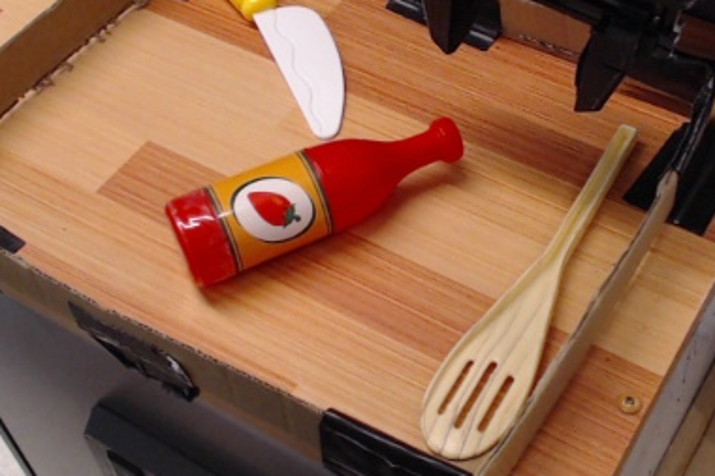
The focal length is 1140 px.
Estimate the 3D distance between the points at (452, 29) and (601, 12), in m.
0.06
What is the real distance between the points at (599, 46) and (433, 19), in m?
0.07
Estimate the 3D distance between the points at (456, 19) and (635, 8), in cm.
7.4
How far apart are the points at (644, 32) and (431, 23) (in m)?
0.08
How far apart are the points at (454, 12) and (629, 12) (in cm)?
6.8
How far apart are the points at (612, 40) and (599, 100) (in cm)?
3.6
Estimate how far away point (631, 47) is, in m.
0.37
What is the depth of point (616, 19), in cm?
37.3
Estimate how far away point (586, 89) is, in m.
0.40
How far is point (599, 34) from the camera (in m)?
0.37
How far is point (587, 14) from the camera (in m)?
0.38
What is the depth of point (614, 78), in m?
0.39
